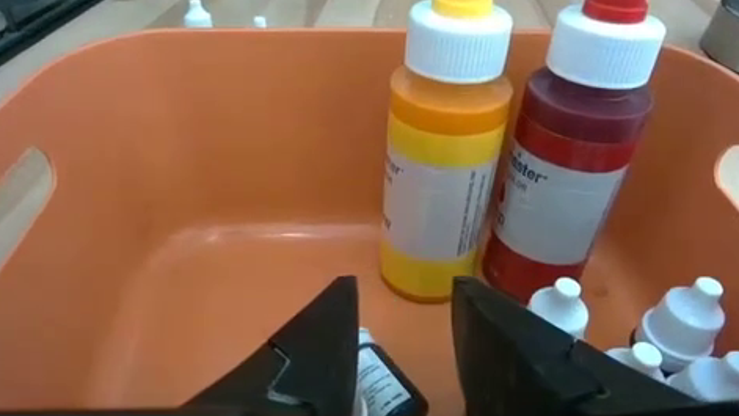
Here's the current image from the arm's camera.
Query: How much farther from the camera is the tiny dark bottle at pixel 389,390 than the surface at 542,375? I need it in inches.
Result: Just about 2.5 inches.
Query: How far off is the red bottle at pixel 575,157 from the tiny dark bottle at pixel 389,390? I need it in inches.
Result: I'd say 3.2 inches.
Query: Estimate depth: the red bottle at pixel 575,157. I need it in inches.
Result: It's about 5.6 inches away.
